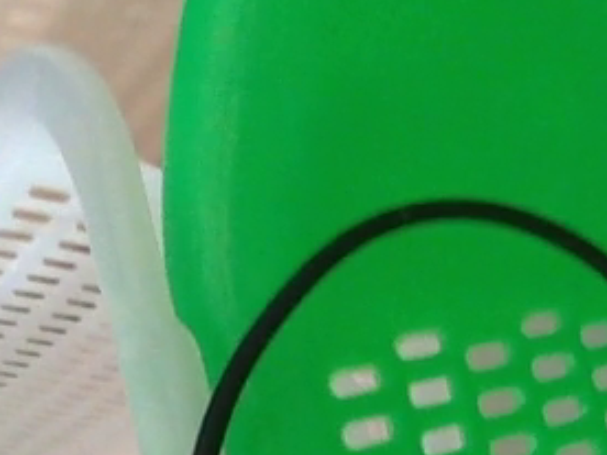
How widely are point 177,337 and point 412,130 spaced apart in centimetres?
4.4

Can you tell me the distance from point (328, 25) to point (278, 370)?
0.149 ft

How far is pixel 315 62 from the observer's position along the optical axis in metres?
0.116

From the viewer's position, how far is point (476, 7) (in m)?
0.119

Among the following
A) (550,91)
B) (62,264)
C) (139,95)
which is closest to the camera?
(550,91)

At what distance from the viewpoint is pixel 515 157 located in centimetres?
13.3

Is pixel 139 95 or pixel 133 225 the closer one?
pixel 133 225

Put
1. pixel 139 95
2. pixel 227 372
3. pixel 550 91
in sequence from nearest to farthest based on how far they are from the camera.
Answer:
pixel 227 372, pixel 550 91, pixel 139 95

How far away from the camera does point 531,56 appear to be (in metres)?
0.127

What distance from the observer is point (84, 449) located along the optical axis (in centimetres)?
33.7

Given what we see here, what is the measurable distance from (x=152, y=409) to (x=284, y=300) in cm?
2.3

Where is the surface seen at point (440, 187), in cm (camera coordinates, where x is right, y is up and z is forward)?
(2.1, 0.6, 12.9)

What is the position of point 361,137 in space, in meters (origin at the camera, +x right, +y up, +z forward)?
(0.008, 0.012, 0.122)

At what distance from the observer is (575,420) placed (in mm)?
133

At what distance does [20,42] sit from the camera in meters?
0.253

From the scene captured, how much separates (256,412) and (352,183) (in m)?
0.035

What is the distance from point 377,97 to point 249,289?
32 millimetres

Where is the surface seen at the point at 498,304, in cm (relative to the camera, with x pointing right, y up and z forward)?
(3.0, -1.2, 13.2)

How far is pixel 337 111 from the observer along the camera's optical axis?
120 mm

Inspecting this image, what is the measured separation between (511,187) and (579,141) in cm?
1.4

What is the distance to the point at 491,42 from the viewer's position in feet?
0.405

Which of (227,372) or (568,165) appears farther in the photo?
(568,165)
